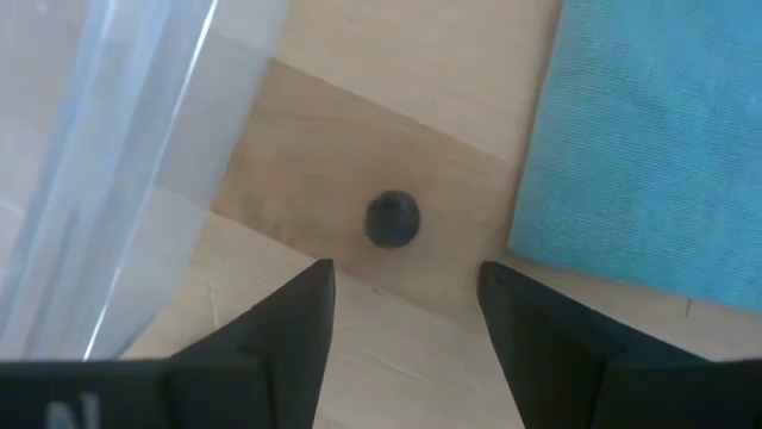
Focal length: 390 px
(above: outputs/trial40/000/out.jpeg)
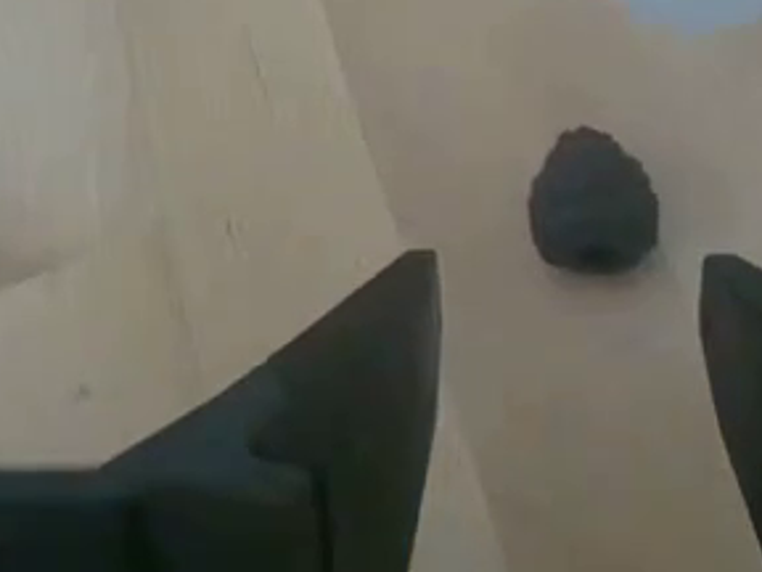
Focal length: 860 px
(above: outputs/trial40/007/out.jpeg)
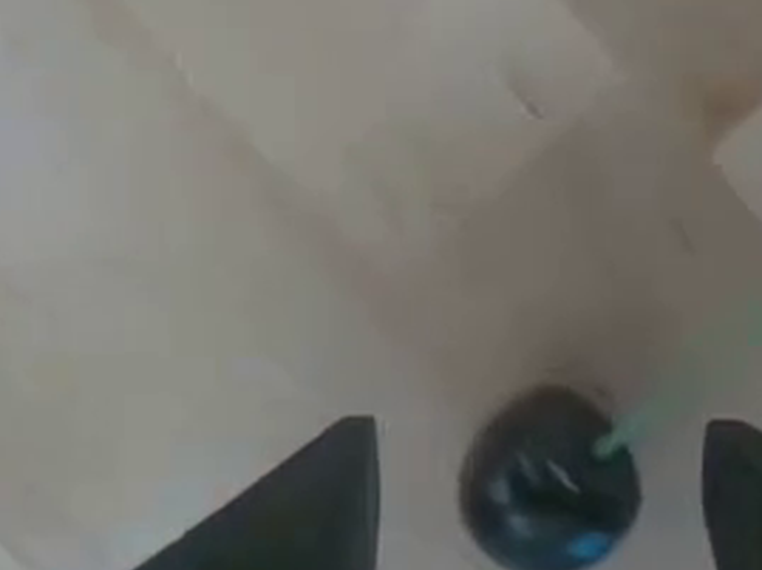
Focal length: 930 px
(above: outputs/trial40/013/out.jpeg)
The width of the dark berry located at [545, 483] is 2.4 cm.
